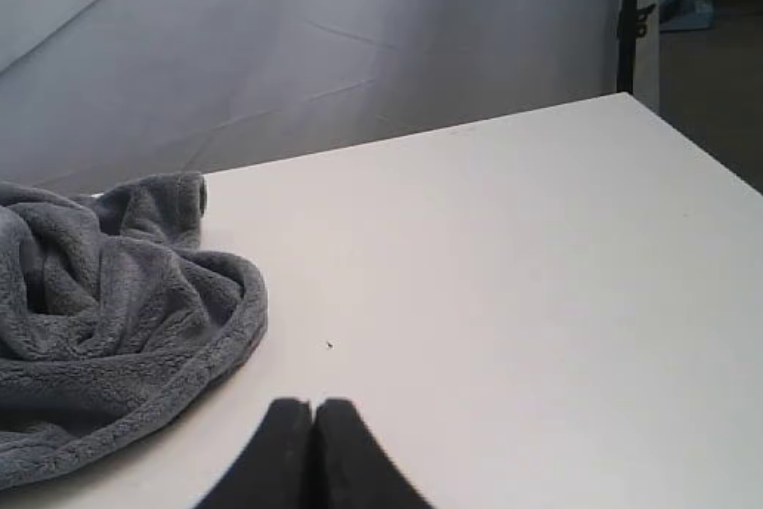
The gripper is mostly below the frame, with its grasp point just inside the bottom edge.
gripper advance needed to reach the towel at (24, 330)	23.4 cm.
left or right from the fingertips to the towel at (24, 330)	Left.
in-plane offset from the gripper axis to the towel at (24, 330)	Left 13.7 cm, then down 7.4 cm.
